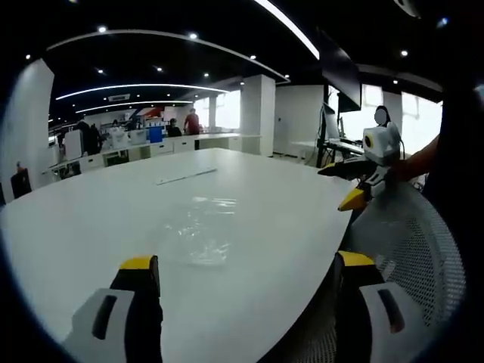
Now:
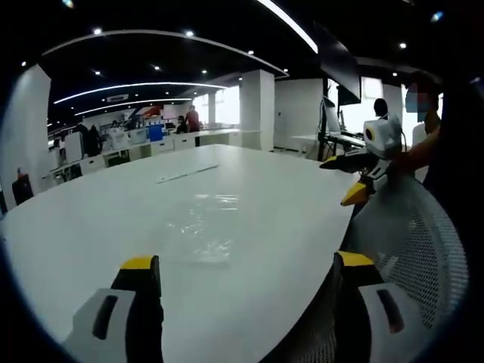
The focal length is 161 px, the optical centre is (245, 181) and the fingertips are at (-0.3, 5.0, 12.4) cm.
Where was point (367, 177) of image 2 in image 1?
[365, 183]
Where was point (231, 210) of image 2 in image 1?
[229, 214]
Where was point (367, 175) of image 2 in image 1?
[365, 181]
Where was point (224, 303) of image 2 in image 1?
[220, 305]
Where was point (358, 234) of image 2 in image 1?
[356, 239]
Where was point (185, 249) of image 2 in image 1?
[182, 250]
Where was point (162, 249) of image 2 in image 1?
[160, 250]
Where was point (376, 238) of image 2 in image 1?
[374, 243]
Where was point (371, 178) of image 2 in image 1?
[369, 184]
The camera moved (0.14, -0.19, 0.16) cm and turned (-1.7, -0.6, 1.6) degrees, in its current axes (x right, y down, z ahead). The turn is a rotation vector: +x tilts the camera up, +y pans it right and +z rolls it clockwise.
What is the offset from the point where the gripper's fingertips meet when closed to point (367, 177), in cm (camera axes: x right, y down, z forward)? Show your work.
Match in image 1: (365, 183)
Lens distortion: too large to triangulate
Depth by eye ≈ 21.3 cm
Right of the camera ≈ 20.4 cm
Down from the camera ≈ -0.6 cm
Offset = (right, down, depth) − fingertips = (20.4, -0.6, 21.3) − (-0.3, 5.0, 12.4) = (20.7, -5.6, 8.9) cm
If I closed now, would that point be between the fingertips? no
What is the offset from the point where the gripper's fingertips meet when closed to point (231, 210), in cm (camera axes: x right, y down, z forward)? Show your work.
Match in image 1: (229, 214)
Lens distortion: small
Corrected for the turn = (229, 214) rotated by (1.7, 0.6, -1.6) degrees = (232, 209)
Disparity in x = 232 − 231 = 1 px, too small to triangulate
Depth by eye ≈ 38.5 cm
Right of the camera ≈ -3.4 cm
Down from the camera ≈ 7.2 cm
Offset = (right, down, depth) − fingertips = (-3.4, 7.2, 38.5) − (-0.3, 5.0, 12.4) = (-3.1, 2.2, 26.1) cm
If I closed now, would that point be between the fingertips? no
